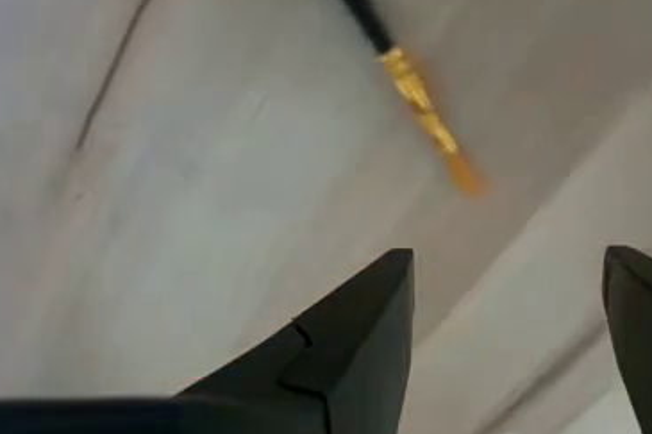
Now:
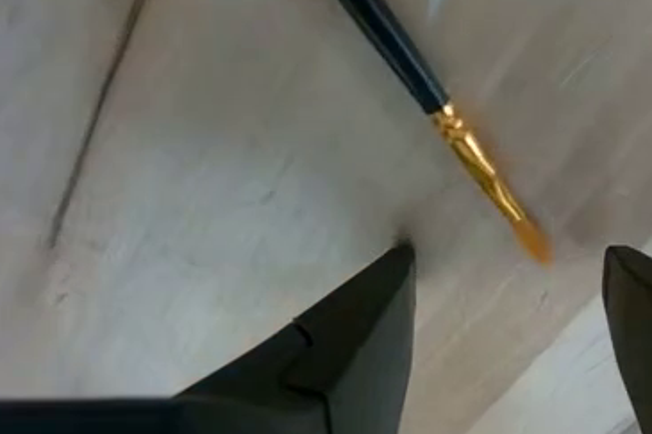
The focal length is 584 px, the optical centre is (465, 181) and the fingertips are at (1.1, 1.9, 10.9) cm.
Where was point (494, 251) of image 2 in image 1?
[434, 180]
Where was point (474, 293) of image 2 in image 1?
[416, 216]
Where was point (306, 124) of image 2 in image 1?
[288, 57]
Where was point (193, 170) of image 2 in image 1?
[200, 91]
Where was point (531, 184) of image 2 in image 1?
[462, 122]
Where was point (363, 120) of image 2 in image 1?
[331, 57]
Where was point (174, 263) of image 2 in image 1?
[175, 169]
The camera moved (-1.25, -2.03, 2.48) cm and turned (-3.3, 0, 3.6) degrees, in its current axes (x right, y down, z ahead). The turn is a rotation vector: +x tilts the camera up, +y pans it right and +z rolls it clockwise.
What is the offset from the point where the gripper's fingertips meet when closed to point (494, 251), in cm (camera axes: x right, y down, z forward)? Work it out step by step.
In image 1: (434, 180)
Lens distortion: small
Without the rotation = (434, 180) rotated by (3.3, 0, -3.6) degrees = (433, 148)
Parallax in y = 148 - 251 = -103 px
Pixels from centre = 148 - 181 = -33 px
Depth = (focal length * move down - pixels from centre * move ahead) / parallax = (584 * (-2.03) - (-33) * 2.48) / (-103) = (-1185.52 - (-81.84)) / (-103) = -1103.68 / (-103) = 10.7 cm
Right of the camera = (x - centre x) * depth / focal length = (494 - 465) * 10.7 / 584 = 0.5 cm
Down from the camera = (y - centre y) * depth / focal length = (251 - 181) * 10.7 / 584 = 1.3 cm
Offset = (right, down, depth) - fingertips = (0.5, 1.3, 10.7) - (1.1, 1.9, 10.9) = (-0.6, -0.6, -0.2) cm
Between the fingers? yes
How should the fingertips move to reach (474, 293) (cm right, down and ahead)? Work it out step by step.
In image 1: (416, 216)
Lens distortion: small
Without the rotation = (416, 216) rotated by (3.3, 0, -3.6) degrees = (417, 185)
Parallax in y = 185 - 293 = -108 px
Pixels from centre = 185 - 181 = 4 px
Depth = (focal length * move down - pixels from centre * move ahead) / parallax = (584 * (-2.03) - 4 * 2.48) / (-108) = (-1185.52 - 9.92) / (-108) = -1195.44 / (-108) = 11.1 cm
Right of the camera = (x - centre x) * depth / focal length = (474 - 465) * 11.1 / 584 = 0.2 cm
Down from the camera = (y - centre y) * depth / focal length = (293 - 181) * 11.1 / 584 = 2.1 cm
Offset = (right, down, depth) - fingertips = (0.2, 2.1, 11.1) - (1.1, 1.9, 10.9) = (-0.9, 0.2, 0.2) cm
Between the fingers? yes
